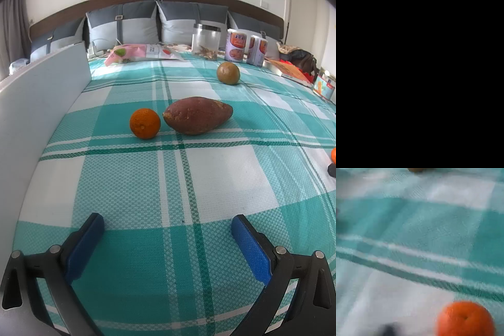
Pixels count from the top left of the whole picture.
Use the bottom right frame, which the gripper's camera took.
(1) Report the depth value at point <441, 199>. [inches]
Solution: 8
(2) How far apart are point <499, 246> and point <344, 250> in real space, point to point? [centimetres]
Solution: 15
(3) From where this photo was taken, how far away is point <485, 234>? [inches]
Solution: 6
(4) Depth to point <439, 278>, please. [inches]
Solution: 6
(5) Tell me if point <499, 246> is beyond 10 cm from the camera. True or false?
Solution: True.
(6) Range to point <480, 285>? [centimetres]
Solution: 13
